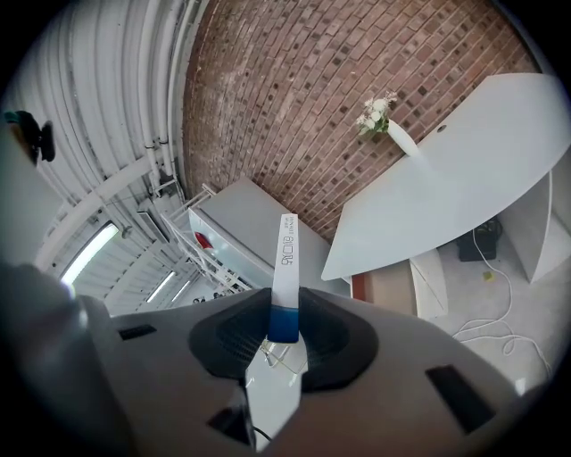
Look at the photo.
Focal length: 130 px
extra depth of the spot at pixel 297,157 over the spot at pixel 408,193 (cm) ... 47
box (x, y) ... 286,261
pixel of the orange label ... not in the image
